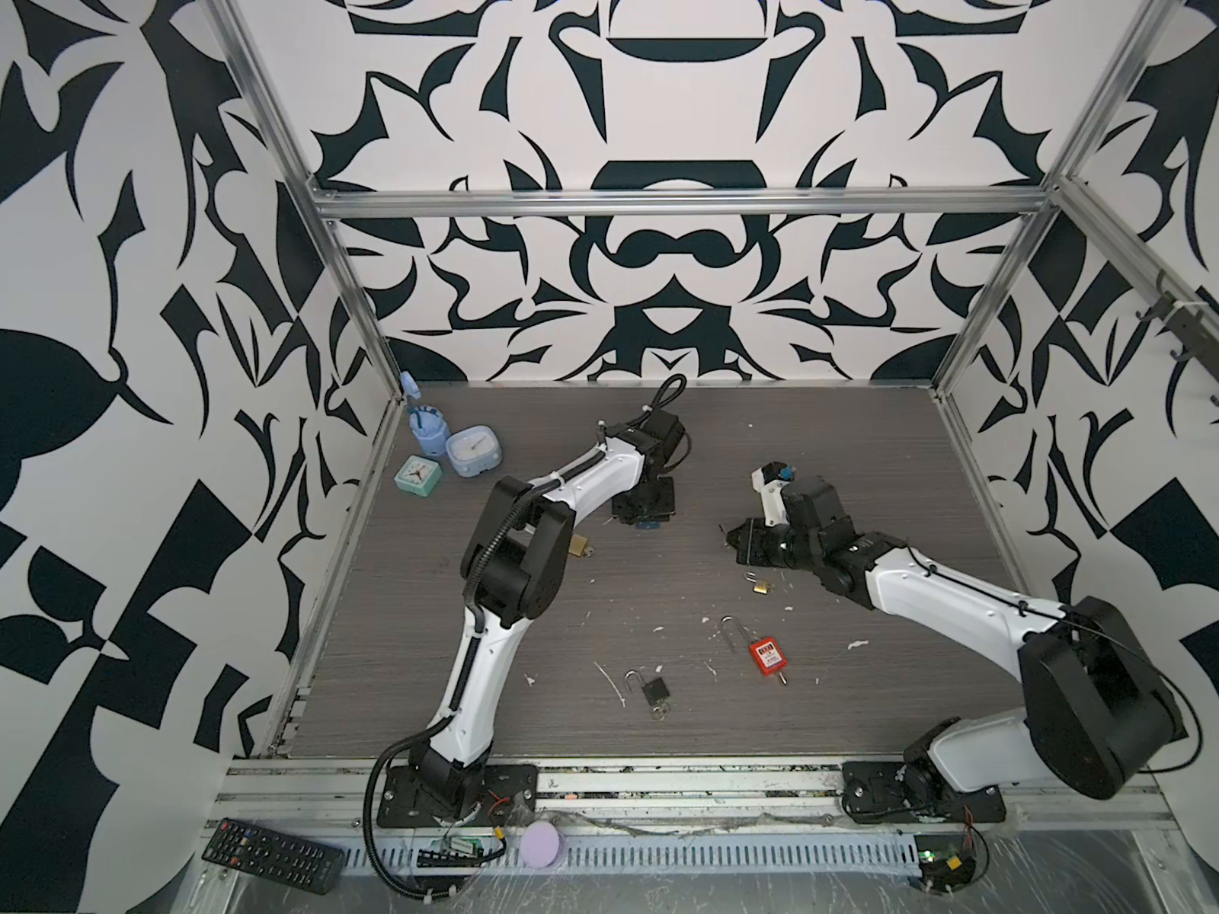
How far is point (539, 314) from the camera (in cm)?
115.0
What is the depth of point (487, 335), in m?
1.181
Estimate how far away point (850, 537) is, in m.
0.703
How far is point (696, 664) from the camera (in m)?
0.870
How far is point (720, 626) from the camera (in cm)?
90.8
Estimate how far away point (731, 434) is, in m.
1.159
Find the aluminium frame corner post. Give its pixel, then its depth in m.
(385, 358), 1.195 m
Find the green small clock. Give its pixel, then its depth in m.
(416, 474), 1.060 m
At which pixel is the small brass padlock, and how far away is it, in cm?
(759, 586), 94.0 cm
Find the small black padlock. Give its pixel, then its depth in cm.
(656, 691), 84.0 cm
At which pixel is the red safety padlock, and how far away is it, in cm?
(766, 652), 86.1 cm
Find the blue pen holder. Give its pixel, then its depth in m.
(430, 429), 1.065 m
